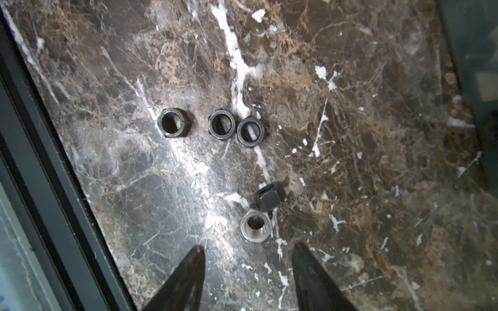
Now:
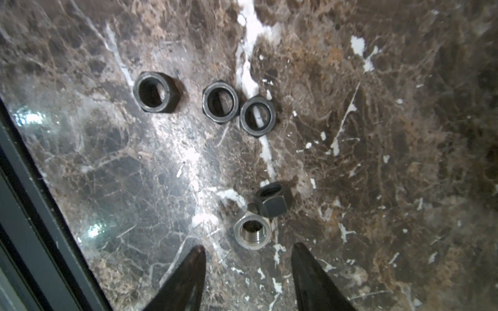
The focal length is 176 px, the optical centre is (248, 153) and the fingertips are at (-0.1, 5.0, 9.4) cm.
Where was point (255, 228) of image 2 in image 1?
[258, 226]
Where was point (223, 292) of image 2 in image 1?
[235, 289]
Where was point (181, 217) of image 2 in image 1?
[196, 221]
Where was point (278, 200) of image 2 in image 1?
[272, 195]
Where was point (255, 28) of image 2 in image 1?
[243, 69]
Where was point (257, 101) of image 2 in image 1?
[249, 121]
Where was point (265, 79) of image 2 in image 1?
[254, 104]
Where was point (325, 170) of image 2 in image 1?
[310, 170]
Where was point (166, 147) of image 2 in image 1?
[182, 163]
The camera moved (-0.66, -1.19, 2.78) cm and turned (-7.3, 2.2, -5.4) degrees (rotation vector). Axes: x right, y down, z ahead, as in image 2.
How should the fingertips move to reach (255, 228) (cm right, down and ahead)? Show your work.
In image 1: (258, 226)
Lens distortion: small
Corrected for the turn = (258, 226) rotated by (7.3, -2.2, 5.4) degrees = (245, 201)
Shift in y = 201 - 228 = -27 px
Pixels from centre = 201 - 153 = 48 px
Depth = (focal length * move down - pixels from centre * move ahead) / shift = (176 * (-1.19) - 48 * 2.78) / (-27) = (-209.44 - 133.44) / (-27) = -342.88 / (-27) = 12.7 cm
Right of the camera ~ 0.5 cm
Down from the camera ~ 5.1 cm
Offset = (right, down, depth) - fingertips = (0.5, 5.1, 12.7) - (-0.1, 5.0, 9.4) = (0.6, 0.1, 3.3) cm
Would closing now pinch that exact spot? no
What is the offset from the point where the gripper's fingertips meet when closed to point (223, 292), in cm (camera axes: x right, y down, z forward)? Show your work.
In image 1: (235, 289)
Lens distortion: small
Corrected for the turn = (235, 289) rotated by (7.3, -2.2, 5.4) degrees = (219, 255)
Shift in y = 255 - 292 = -37 px
Pixels from centre = 255 - 153 = 102 px
Depth = (focal length * move down - pixels from centre * move ahead) / shift = (176 * (-1.19) - 102 * 2.78) / (-37) = (-209.44 - 283.56) / (-37) = -493 / (-37) = 13.3 cm
Right of the camera ~ -2.0 cm
Down from the camera ~ 9.9 cm
Offset = (right, down, depth) - fingertips = (-2.0, 9.9, 13.3) - (-0.1, 5.0, 9.4) = (-1.9, 4.9, 3.9) cm
Would closing now pinch that exact spot? no
